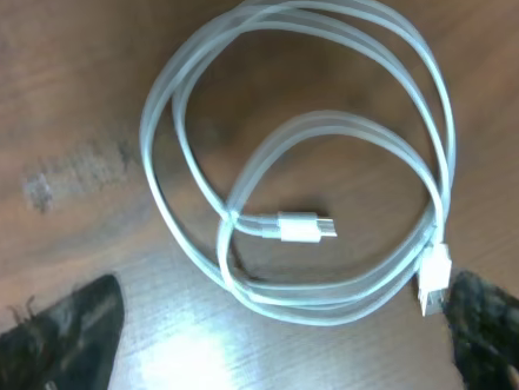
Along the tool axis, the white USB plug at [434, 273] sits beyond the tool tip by 7.0 centimeters.
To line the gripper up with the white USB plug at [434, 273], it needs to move 7.2 centimeters right.
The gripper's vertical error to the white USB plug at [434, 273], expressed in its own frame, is 4.3 centimeters down.
